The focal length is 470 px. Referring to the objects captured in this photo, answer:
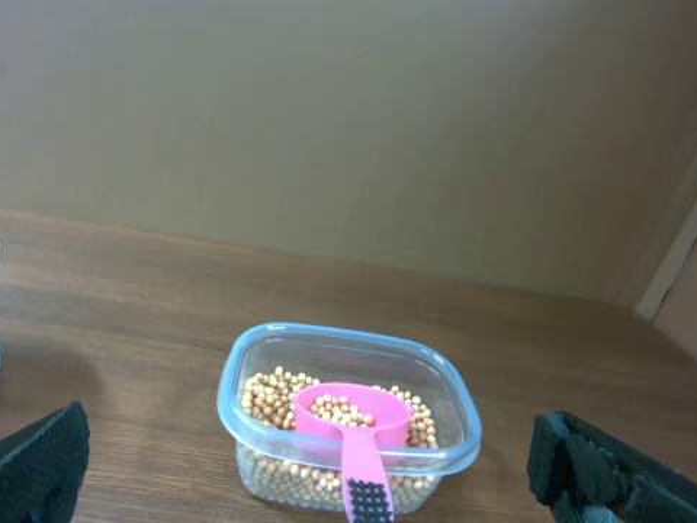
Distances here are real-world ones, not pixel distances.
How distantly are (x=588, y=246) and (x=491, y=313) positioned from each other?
191 millimetres

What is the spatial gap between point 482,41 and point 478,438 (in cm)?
45.1

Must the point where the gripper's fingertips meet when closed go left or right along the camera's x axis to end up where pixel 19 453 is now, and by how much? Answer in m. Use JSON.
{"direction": "left", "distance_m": 0.045}

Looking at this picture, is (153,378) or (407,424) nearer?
(407,424)

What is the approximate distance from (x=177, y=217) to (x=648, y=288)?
2.190 feet

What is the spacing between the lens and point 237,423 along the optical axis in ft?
0.825

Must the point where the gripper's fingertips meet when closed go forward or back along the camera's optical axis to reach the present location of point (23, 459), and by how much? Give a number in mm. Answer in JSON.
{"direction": "back", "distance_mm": 24}

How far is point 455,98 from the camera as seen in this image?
0.571 m

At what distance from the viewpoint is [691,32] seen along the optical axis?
0.567 m

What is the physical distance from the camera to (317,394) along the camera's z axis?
0.328 metres

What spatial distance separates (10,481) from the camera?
6.8 centimetres

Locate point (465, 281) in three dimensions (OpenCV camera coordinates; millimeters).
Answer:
(162, 28, 673)

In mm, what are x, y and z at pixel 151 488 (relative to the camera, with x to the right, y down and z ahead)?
(-121, 140, 280)

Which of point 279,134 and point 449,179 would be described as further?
point 449,179

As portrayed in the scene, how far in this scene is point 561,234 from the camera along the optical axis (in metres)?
0.662

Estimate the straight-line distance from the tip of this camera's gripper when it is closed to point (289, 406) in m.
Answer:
0.239

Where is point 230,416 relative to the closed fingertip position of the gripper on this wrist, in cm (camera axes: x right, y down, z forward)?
(-5.9, 5.1, 16.1)

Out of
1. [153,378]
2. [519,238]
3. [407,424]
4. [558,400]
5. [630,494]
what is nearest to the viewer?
[630,494]

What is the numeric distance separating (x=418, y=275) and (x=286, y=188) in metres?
0.218

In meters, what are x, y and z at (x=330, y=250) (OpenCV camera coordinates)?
(-0.026, -0.015, 0.640)

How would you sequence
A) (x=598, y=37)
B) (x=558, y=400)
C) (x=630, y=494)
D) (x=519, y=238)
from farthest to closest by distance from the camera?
(x=519, y=238)
(x=598, y=37)
(x=558, y=400)
(x=630, y=494)

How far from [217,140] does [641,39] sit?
511 mm

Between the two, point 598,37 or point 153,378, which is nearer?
point 153,378

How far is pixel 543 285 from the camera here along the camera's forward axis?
2.275 ft

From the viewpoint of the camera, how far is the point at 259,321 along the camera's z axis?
470 millimetres

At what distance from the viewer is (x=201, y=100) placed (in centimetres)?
54.3

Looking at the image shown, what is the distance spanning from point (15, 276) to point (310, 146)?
35.1cm
